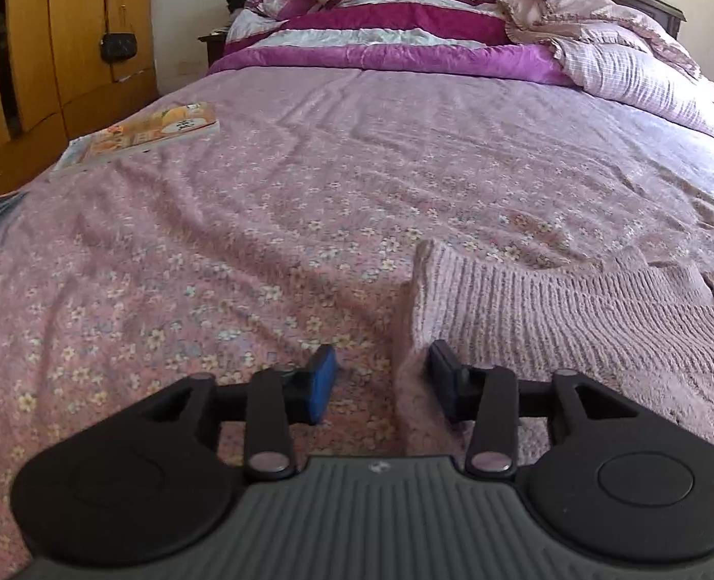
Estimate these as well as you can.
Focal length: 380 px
Question: what is distance of the surface at (345, 128) to the camera
(Unit: millimetres) Digits only.
Answer: 464

Question: What's the camera-distance offset of the surface at (559, 341) beyond the surface at (348, 480)? (Unit: millimetres) Digits only.
Answer: 93

Question: How much extra depth does the surface at (259, 252) have over the surface at (418, 391)? (Unit: millimetres) Digits only.
Answer: 95

